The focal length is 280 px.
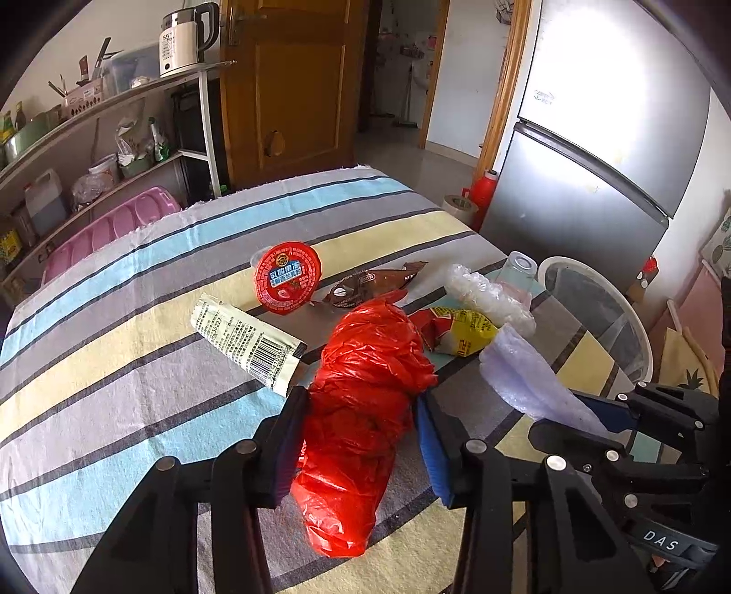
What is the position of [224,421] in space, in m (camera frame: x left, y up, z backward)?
(0.075, -0.055, -0.133)

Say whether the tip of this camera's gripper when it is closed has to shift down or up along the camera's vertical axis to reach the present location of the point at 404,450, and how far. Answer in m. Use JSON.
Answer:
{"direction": "down", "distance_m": 0.033}

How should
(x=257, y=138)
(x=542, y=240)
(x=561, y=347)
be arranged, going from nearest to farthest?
(x=561, y=347)
(x=542, y=240)
(x=257, y=138)

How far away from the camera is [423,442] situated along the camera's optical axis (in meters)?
0.095

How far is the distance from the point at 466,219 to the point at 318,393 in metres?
0.931

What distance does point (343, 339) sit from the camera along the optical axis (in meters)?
0.111

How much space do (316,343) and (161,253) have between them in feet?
0.622

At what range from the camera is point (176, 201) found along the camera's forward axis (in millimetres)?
639

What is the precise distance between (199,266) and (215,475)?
19.8 centimetres

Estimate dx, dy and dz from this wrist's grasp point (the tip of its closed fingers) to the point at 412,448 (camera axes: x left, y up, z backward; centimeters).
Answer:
(-2.6, -3.2, -0.4)

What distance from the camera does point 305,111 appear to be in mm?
986

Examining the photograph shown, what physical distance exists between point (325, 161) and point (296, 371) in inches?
56.00

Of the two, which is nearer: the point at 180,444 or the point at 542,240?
the point at 180,444

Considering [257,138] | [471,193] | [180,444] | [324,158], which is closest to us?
[180,444]

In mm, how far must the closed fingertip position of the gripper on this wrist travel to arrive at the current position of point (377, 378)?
30

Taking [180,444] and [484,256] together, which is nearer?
[180,444]

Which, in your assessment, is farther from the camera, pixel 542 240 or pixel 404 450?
pixel 542 240

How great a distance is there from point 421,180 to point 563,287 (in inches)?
59.00

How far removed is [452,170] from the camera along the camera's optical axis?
185.0 centimetres

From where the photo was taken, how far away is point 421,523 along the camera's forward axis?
0.108 metres

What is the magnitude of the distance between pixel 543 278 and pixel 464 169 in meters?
2.064

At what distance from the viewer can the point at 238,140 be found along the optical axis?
840 mm

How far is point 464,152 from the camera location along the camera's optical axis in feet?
6.400

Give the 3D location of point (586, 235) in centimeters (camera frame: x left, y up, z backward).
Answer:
(-56.4, 21.1, -51.6)

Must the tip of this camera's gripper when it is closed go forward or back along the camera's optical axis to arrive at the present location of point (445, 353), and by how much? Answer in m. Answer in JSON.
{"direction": "forward", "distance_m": 0.042}

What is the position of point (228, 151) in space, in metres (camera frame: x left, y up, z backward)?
(0.509, 0.640, -0.838)

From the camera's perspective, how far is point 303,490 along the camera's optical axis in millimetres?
90
